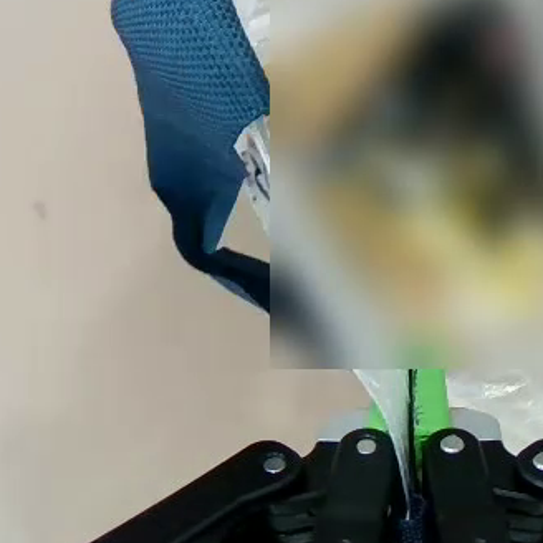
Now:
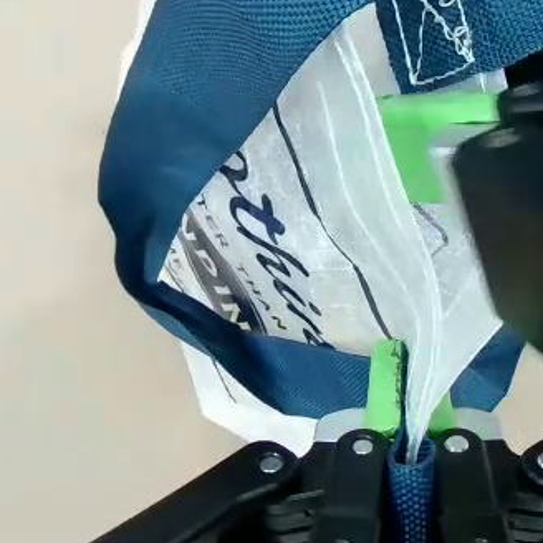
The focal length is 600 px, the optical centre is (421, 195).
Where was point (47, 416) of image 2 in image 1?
[199, 387]
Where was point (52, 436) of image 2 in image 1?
[207, 405]
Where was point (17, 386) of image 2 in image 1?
[165, 365]
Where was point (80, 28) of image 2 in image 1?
hidden
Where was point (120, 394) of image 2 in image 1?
[268, 348]
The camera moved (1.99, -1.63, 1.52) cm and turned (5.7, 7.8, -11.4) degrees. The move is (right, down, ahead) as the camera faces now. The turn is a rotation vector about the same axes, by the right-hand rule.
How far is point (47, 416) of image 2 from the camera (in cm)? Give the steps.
Same point in image 1: (199, 387)
Lens distortion: too large to triangulate
Estimated depth ≈ 31.9 cm
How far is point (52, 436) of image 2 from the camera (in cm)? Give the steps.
Same point in image 1: (207, 405)
Lens distortion: too large to triangulate
Estimated depth ≈ 32.0 cm
